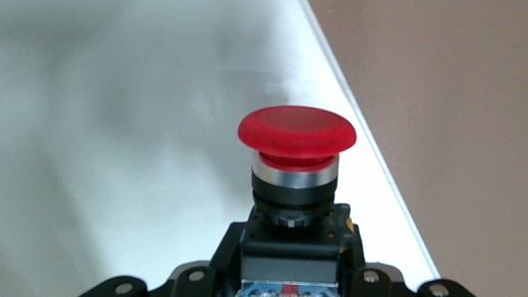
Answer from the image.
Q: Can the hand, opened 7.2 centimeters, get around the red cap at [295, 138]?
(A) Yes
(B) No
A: (A) Yes
